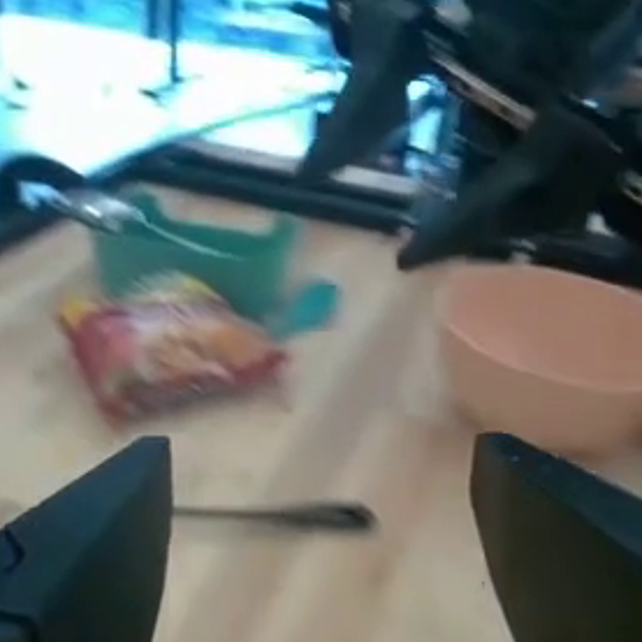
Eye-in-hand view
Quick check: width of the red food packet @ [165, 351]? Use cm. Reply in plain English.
11.2cm or so.

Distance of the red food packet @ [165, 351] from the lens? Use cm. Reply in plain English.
About 45.1cm.

